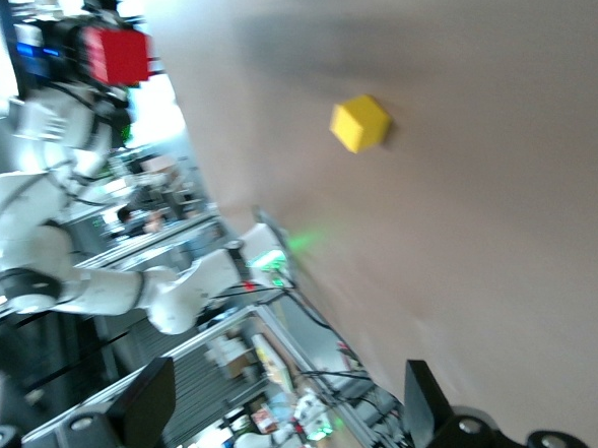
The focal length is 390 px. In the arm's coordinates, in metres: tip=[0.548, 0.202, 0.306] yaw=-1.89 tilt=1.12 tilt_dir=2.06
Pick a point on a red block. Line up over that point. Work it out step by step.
Red block: at (118, 53)
Going straight down, the gripper lands: right of the picture
Gap right in the picture ≈ -0.429 m
Gap up in the picture ≈ -0.031 m
Picture right, in the arm's axes = (cos(yaw), sin(yaw)) = (cos(-1.89), sin(-1.89)) = (-0.314, -0.949)
Picture up, in the arm's axes = (-sin(yaw), cos(yaw)) = (0.949, -0.314)
Move = gap right × picture right + gap up × picture up = -0.429 × (-0.314, -0.949) + (-0.031) × (0.949, -0.314) = (0.105, 0.417) m
New position = tip + move = (0.548, 0.202) + (0.105, 0.417) = (0.653, 0.619) m
Length of the move = √(0.105² + 0.417²) = 0.430 m
Lined up to begin with (within 0.02 m)? 0.430 ≥ 0.02, so no
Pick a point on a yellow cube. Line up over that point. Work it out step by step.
Yellow cube: at (359, 121)
Going straight down, the gripper lands: right of the picture
Gap right in the picture ≈ -0.262 m
Gap up in the picture ≈ -0.116 m
Picture right, in the arm's axes = (cos(yaw), sin(yaw)) = (cos(-1.89), sin(-1.89)) = (-0.314, -0.949)
Picture up, in the arm's axes = (-sin(yaw), cos(yaw)) = (0.949, -0.314)
Move = gap right × picture right + gap up × picture up = -0.262 × (-0.314, -0.949) + (-0.116) × (0.949, -0.314) = (-0.028, 0.285) m
New position = tip + move = (0.548, 0.202) + (-0.028, 0.285) = (0.520, 0.487) m
Length of the move = √((-0.028)² + 0.285²) = 0.286 m
Lined up to begin with (within 0.02 m)? 0.286 ≥ 0.02, so no
